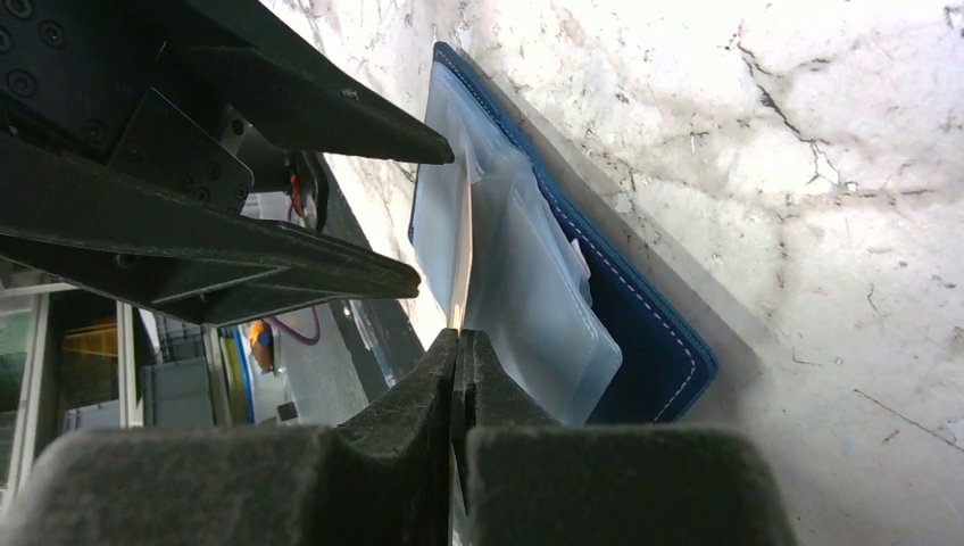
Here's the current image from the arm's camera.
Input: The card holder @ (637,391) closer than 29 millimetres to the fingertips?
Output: no
